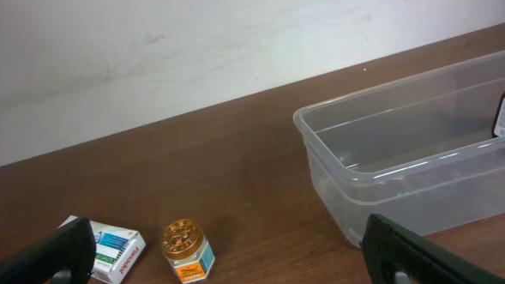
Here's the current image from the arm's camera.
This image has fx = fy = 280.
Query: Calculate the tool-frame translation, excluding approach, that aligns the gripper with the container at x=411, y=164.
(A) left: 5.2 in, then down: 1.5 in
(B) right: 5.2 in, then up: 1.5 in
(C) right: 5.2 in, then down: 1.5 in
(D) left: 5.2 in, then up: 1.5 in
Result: C
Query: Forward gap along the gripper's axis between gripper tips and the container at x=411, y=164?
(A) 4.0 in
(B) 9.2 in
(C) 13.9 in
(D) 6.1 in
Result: A
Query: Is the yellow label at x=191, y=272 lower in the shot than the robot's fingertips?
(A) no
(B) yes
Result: B
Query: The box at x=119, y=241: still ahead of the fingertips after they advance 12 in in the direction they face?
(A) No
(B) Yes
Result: A
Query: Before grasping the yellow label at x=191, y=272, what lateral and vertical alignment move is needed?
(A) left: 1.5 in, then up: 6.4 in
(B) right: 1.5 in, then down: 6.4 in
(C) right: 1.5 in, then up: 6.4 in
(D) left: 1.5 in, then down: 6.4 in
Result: D
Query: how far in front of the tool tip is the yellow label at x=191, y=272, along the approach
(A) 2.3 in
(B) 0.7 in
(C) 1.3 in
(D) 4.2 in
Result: D
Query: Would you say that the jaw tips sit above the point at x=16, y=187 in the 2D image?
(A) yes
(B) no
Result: B
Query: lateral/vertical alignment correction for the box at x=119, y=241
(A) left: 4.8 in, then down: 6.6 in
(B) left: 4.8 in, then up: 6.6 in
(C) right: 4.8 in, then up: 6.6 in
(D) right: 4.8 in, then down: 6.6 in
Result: A
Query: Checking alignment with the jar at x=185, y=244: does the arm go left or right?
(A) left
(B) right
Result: A
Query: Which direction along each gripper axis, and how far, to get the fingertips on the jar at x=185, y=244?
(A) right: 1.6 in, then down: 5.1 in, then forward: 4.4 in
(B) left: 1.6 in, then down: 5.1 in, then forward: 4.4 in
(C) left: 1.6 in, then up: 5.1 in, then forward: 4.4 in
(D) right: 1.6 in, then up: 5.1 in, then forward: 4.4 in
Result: B
